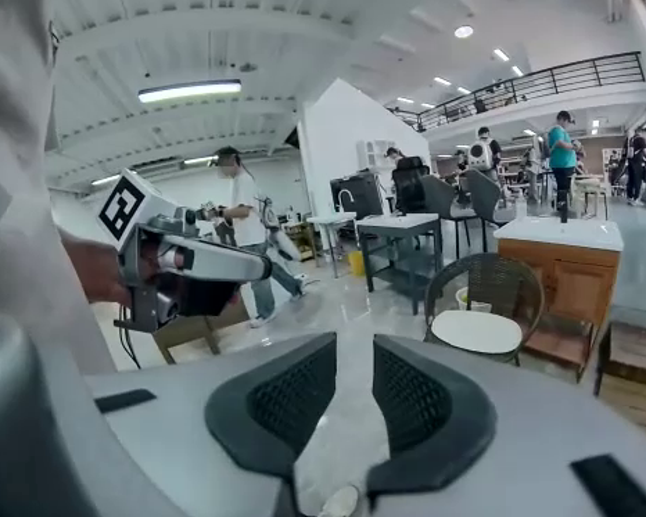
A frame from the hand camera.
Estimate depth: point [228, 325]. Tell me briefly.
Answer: Somewhere near 1.79 m.
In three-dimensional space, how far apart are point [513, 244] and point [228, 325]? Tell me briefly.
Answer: Approximately 2.14 m.
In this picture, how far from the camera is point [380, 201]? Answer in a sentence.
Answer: It's about 3.10 m away.
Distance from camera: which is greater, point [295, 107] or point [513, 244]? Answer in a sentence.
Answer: Point [295, 107] is more distant.
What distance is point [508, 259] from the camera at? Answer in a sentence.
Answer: It's roughly 0.76 m from the lens.
